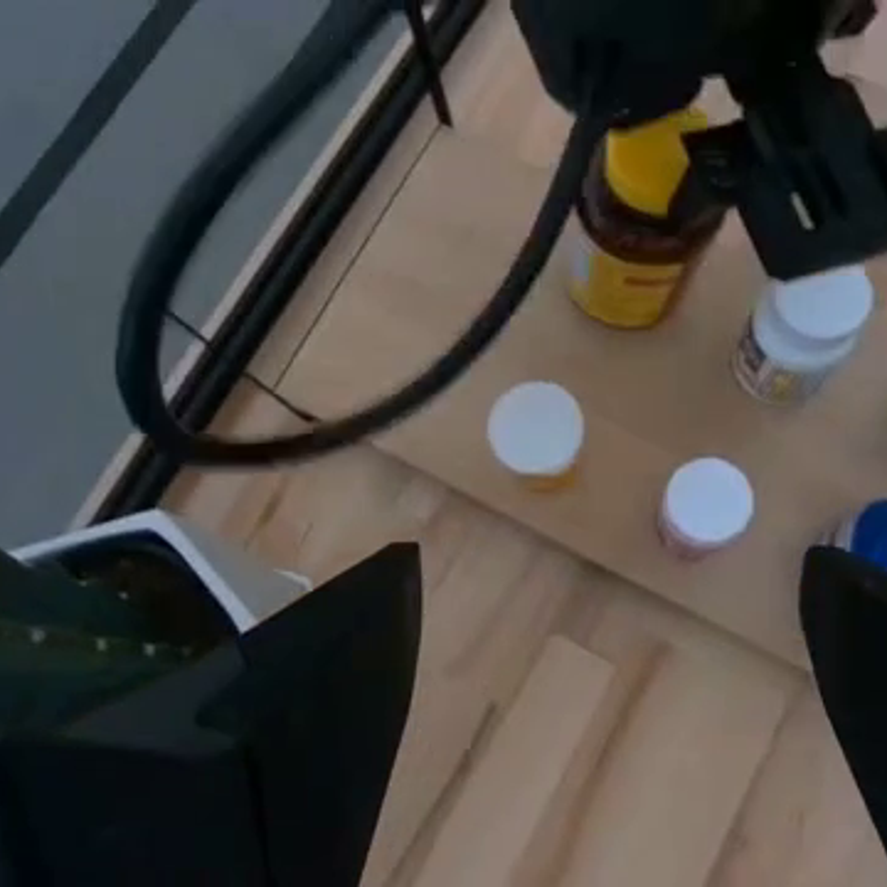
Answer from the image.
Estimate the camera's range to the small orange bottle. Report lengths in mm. 344mm.
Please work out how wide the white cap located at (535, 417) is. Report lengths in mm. 44mm.
